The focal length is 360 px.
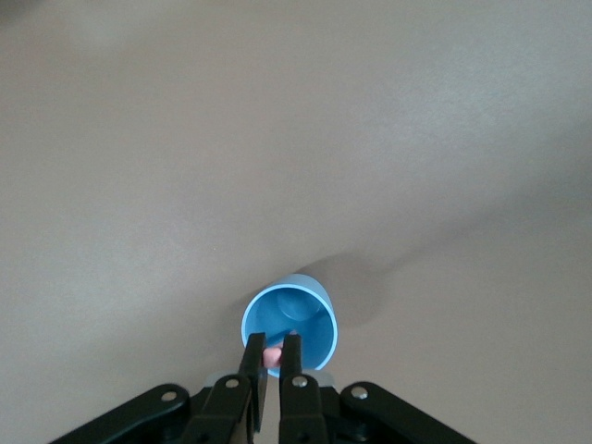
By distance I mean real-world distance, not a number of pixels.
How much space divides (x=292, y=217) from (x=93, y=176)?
0.751 feet

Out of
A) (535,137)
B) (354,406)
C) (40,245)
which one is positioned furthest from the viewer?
(40,245)

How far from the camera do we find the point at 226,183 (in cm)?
38.6

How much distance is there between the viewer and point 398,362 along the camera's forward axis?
0.383 m

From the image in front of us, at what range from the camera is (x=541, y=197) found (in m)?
0.359

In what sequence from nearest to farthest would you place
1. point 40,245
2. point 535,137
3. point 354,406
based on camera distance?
point 354,406 → point 535,137 → point 40,245

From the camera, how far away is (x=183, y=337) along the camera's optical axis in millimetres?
402

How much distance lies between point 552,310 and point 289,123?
1.097 feet

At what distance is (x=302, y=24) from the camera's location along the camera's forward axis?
0.368 meters

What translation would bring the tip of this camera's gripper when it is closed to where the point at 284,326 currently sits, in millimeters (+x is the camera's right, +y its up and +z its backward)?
(-3, -44, -199)

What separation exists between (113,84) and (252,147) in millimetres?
171

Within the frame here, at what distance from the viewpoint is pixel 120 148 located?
39.4 centimetres

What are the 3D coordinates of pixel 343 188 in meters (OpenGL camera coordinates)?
(0.047, 0.037, -0.376)

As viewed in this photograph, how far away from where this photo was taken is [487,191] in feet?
1.191

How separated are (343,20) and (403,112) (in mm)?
112

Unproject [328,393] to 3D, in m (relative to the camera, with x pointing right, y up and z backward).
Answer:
(0.010, -0.056, -0.118)

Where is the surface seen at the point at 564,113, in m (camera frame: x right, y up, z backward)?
(0.264, 0.109, -0.352)

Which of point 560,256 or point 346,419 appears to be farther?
point 560,256

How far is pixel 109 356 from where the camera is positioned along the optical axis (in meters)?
0.411

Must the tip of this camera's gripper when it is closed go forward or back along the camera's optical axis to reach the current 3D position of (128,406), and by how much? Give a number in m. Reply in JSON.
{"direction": "back", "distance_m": 0.060}

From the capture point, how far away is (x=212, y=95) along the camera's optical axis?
381mm

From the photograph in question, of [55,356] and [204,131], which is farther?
[55,356]

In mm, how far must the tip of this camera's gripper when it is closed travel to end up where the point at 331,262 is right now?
224

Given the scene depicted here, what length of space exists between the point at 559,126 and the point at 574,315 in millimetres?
193

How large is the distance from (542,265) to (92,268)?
0.488 m

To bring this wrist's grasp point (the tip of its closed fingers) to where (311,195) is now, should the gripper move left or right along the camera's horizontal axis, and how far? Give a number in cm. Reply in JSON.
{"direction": "right", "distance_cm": 2.4}

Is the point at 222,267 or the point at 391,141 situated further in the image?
the point at 222,267
